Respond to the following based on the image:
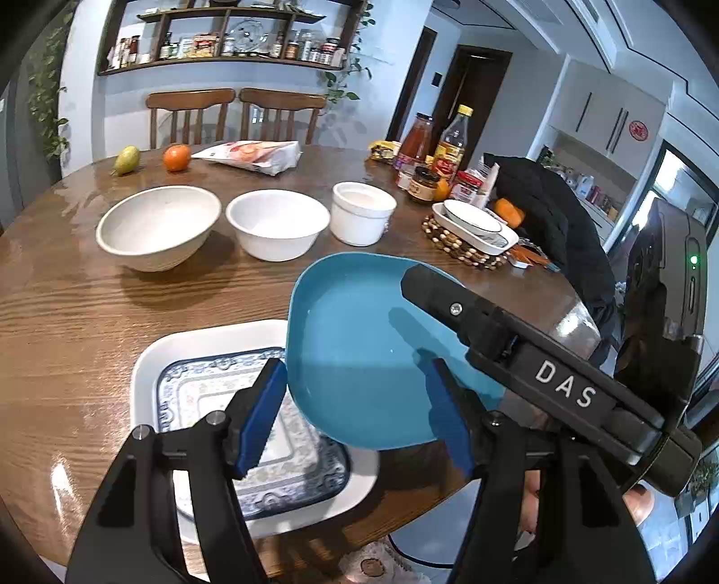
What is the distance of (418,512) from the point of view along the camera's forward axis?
141 mm

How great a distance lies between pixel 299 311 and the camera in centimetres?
15.4

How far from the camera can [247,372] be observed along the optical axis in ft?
0.60

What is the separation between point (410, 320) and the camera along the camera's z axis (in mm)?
180

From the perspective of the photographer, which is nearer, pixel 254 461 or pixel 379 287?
pixel 254 461

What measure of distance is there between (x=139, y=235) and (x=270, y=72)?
1.33 m

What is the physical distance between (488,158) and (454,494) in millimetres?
1010

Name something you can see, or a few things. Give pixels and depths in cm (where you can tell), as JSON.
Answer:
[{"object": "pear", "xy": [126, 160]}, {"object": "black jacket", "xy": [548, 216], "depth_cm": 53.4}, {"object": "blue plate", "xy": [360, 355], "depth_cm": 15.7}, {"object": "snack bag", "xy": [256, 155], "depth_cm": 43.6}, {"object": "patterned square plate", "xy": [216, 395], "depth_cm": 16.0}, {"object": "white square dish", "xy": [148, 360], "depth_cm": 14.7}]

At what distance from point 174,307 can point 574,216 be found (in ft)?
3.10

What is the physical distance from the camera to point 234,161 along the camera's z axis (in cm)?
44.6

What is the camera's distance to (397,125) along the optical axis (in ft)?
9.78

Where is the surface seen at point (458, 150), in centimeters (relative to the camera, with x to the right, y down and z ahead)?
(23.0, -33.5, 55.8)

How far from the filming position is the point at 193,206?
10.46 inches

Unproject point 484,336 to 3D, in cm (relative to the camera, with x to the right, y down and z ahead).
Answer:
(3.8, 1.3, 7.8)

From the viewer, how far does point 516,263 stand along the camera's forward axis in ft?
1.52

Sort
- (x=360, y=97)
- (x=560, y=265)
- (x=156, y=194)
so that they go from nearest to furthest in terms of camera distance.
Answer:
(x=156, y=194)
(x=560, y=265)
(x=360, y=97)

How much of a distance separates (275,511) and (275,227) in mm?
305

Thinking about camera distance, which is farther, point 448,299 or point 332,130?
point 332,130
